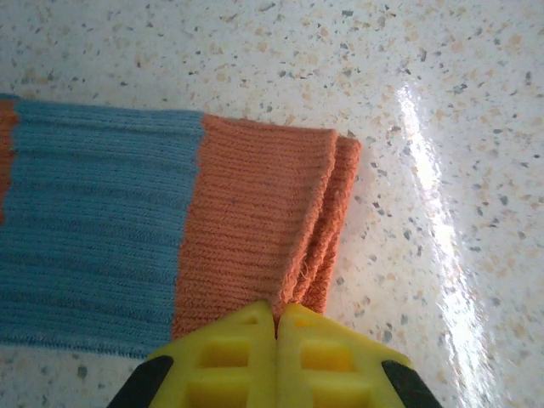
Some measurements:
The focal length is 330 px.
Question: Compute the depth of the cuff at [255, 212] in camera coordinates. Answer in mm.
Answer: Its depth is about 106 mm.

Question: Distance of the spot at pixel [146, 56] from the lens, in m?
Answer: It's roughly 0.122 m from the lens.

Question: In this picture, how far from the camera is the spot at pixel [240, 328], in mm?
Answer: Around 76 mm.

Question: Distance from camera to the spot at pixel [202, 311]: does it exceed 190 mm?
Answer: No

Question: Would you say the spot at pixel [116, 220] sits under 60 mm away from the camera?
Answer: No

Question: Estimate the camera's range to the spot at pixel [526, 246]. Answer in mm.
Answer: That's 106 mm.

